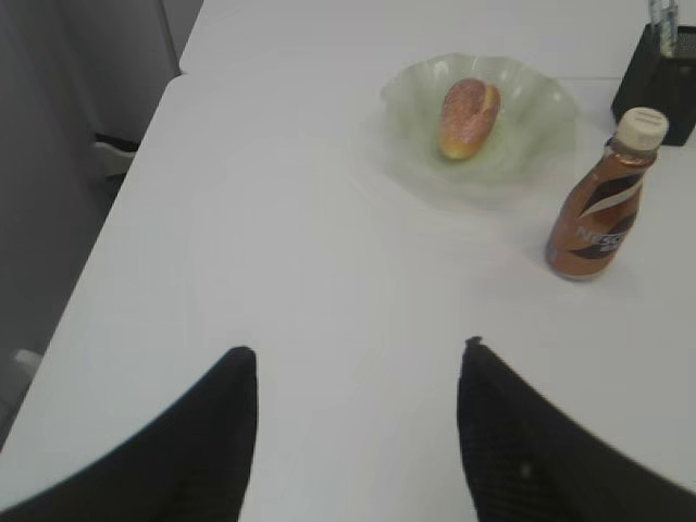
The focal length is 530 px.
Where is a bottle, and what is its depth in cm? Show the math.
Pixel: (598, 214)
Opposite edges: (563, 275), (657, 111)
Apparent size = sqrt((657 - 563)^2 + (275 - 111)^2) = 189 px
Actual size ≈ 16.2 cm
Depth = focal length * actual size / apparent size = 530 * 16.2 / 189 = 45.4 cm
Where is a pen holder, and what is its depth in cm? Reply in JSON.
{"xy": [658, 82], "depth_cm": 55.5}
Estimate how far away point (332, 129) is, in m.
0.636
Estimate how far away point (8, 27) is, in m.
0.996
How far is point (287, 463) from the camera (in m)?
0.391
